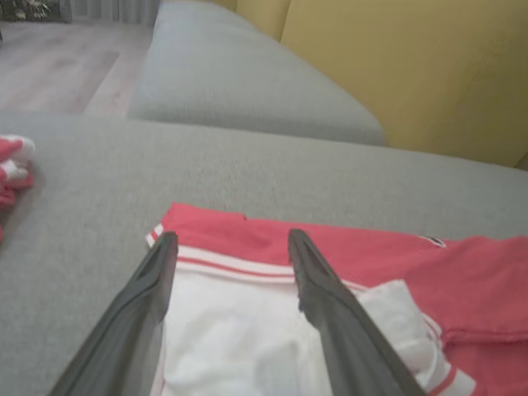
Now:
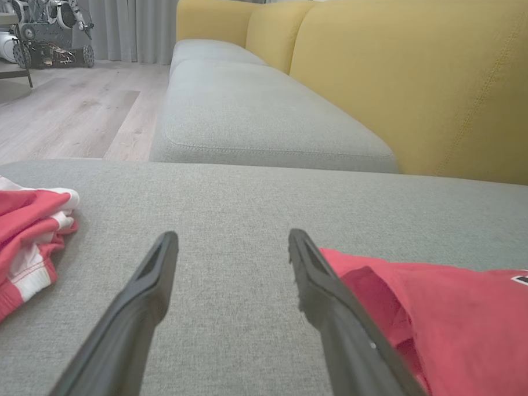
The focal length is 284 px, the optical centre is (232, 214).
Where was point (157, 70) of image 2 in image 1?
[140, 31]
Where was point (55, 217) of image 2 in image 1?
[2, 166]
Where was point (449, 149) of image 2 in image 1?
[439, 127]
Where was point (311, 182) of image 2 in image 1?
[299, 149]
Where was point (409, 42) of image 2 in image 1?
[408, 11]
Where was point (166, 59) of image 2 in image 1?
[150, 19]
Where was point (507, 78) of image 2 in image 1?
[505, 55]
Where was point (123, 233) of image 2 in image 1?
[86, 190]
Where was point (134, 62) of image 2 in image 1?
[115, 20]
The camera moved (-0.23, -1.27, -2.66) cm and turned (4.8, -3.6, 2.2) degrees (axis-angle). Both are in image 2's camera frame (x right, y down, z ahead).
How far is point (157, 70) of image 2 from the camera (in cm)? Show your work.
Match in image 1: (140, 31)
Lens distortion: small
With the camera's turn undone = (140, 31) rotated by (-4.8, 3.6, -2.2) degrees = (157, 69)
Shift in y = 69 - 70 = -1 px, too small to triangulate
Estimated depth ~ 293.1 cm
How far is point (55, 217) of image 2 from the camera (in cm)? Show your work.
Match in image 1: (2, 166)
Lens distortion: too large to triangulate
Estimated depth ~ 22.2 cm
